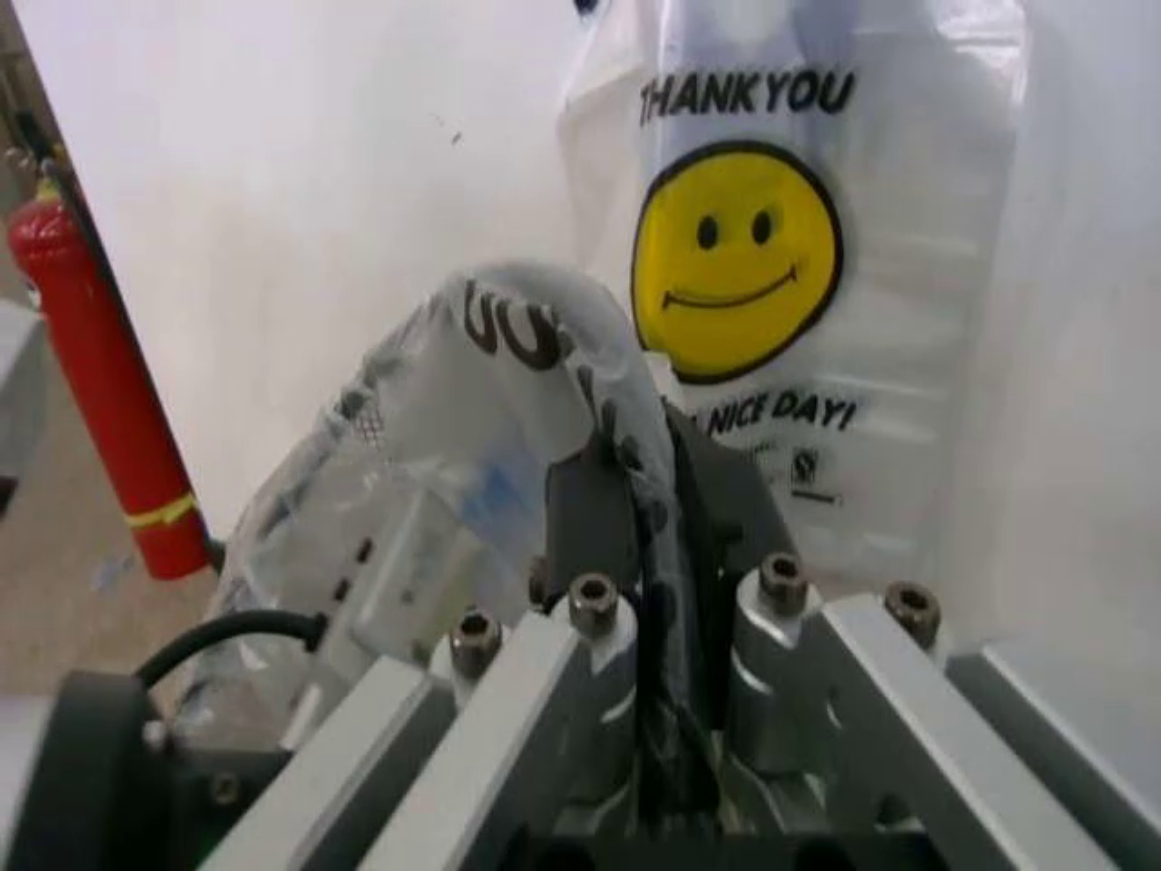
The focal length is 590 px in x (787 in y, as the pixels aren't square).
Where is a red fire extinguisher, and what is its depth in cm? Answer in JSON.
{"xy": [102, 365], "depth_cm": 75.5}
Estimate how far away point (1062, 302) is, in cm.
35.5
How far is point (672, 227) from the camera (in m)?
0.360
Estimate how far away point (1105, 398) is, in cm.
36.4
